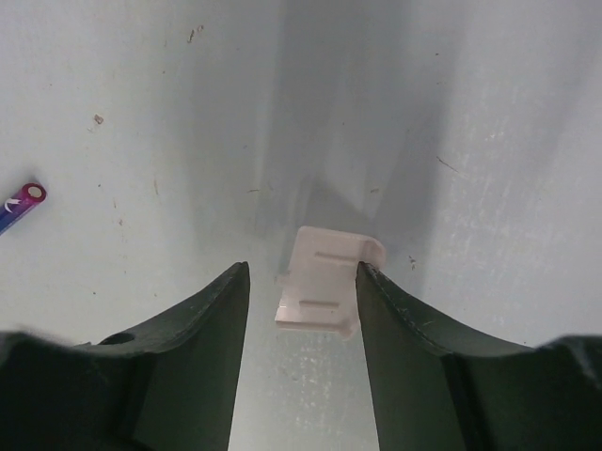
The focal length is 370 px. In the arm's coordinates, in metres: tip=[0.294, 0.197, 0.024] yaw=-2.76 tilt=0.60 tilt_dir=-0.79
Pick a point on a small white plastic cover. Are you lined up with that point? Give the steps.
Small white plastic cover: at (324, 280)
Where the gripper would land, going straight down: (308, 259)
Offset right in the image ≈ 0.008 m
Offset up in the image ≈ -0.010 m
Image right, in the arm's axes = (cos(yaw), sin(yaw)) = (cos(-2.76), sin(-2.76)) = (-0.928, -0.372)
Image up, in the arm's axes = (-sin(yaw), cos(yaw)) = (0.372, -0.928)
Move = offset right × image right + offset up × image up = 0.008 × (-0.928, -0.372) + (-0.010) × (0.372, -0.928) = (-0.011, 0.006) m
Goal = tip + move = (0.294, 0.197) + (-0.011, 0.006) = (0.283, 0.203) m
Length of the move = √((-0.011)² + 0.006²) = 0.013 m
Lined up (within 0.02 m)? 0.013 < 0.02, so yes
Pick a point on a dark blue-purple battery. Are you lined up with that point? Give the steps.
Dark blue-purple battery: at (21, 208)
Where the gripper would land, going straight down: (308, 259)
Offset right in the image ≈ -0.140 m
Offset up in the image ≈ 0.017 m
Image right, in the arm's axes = (cos(yaw), sin(yaw)) = (cos(-2.76), sin(-2.76)) = (-0.928, -0.372)
Image up, in the arm's axes = (-sin(yaw), cos(yaw)) = (0.372, -0.928)
Move = offset right × image right + offset up × image up = -0.140 × (-0.928, -0.372) + 0.017 × (0.372, -0.928) = (0.136, 0.036) m
Goal = tip + move = (0.294, 0.197) + (0.136, 0.036) = (0.430, 0.233) m
Length of the move = √(0.136² + 0.036²) = 0.141 m
Lined up (within 0.02 m)? 0.141 ≥ 0.02, so no
